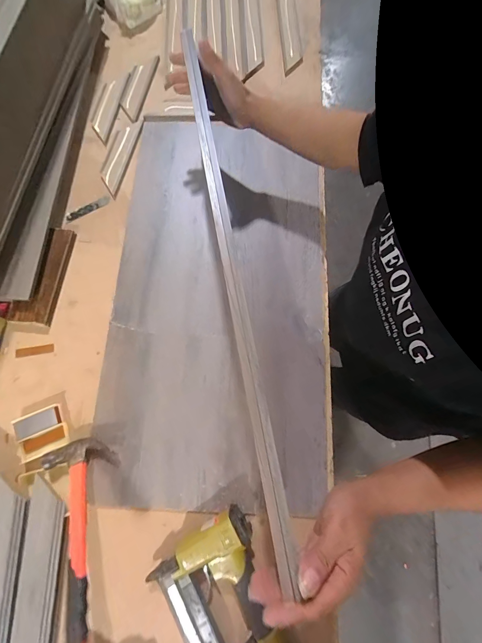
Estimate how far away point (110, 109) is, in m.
0.623
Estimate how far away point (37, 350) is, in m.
0.491
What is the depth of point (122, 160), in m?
0.592
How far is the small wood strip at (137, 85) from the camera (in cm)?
65.0
